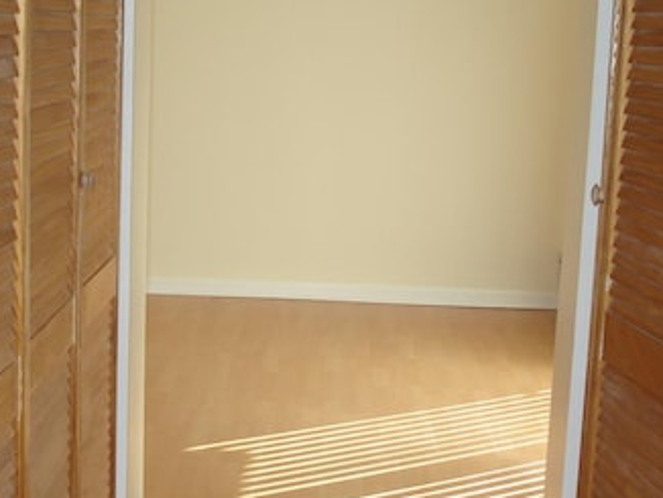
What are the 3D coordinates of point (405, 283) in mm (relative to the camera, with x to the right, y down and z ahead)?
(369, 172, 7037)

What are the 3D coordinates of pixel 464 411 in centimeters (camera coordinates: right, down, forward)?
(48, 59, 508)

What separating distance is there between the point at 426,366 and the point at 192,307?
4.66 feet

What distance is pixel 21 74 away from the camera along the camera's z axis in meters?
1.98

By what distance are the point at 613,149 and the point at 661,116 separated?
0.22 meters

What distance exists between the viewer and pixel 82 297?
2511mm

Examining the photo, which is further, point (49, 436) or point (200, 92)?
point (200, 92)

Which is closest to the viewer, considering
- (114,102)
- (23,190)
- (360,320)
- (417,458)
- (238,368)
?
(23,190)

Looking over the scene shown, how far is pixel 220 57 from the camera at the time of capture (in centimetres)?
693

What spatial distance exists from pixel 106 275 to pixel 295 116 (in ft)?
14.0

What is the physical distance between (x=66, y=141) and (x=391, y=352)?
375cm

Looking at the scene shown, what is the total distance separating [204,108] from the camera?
6.97 metres

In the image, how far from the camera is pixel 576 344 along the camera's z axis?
299 cm

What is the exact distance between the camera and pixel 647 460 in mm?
2173

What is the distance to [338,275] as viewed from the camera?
23.1 feet

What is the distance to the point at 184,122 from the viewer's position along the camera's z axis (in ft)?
22.9

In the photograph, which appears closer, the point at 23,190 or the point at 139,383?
the point at 23,190

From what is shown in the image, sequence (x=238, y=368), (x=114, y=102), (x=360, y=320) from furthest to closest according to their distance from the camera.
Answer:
(x=360, y=320), (x=238, y=368), (x=114, y=102)

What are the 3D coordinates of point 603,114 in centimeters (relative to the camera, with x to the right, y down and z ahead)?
(54, -27, 286)

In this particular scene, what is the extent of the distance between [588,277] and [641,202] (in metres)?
0.69

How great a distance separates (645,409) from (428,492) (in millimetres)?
2014

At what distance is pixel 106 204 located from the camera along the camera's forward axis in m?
2.74

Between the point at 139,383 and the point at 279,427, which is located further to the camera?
the point at 279,427
